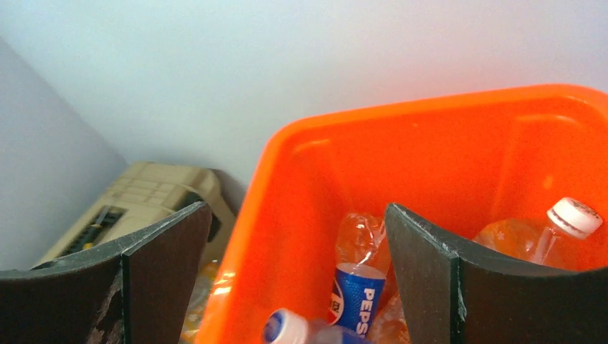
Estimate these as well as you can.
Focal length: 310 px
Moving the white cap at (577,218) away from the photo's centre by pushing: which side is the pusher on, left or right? left
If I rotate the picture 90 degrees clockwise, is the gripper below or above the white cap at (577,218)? above
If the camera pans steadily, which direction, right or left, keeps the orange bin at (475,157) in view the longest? right
